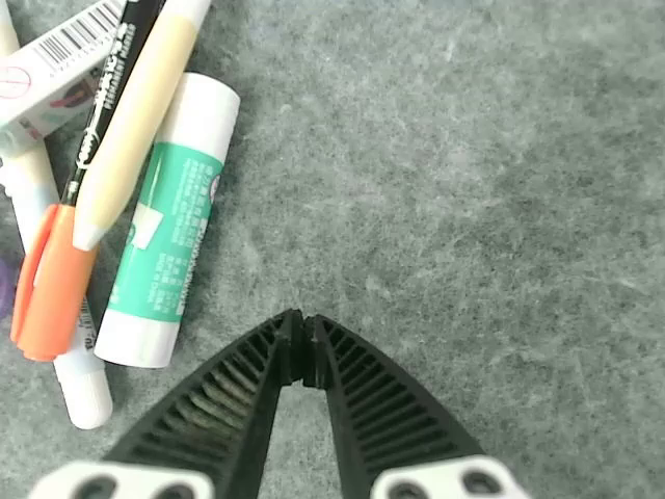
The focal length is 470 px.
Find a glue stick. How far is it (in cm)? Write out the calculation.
Position in the image: (166, 239)
Edge pixels: (128, 365), (211, 79)
Span in pixels = sqrt((211 - 128)**2 + (365 - 79)**2) = 298 px
Real span ~ 8.0 cm
Distance from the camera = focal length * real span / span in pixels = 470 * 8.0 / 298 = 12.6 cm
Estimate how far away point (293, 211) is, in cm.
14.3
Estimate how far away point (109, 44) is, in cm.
13.4
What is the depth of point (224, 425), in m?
0.090
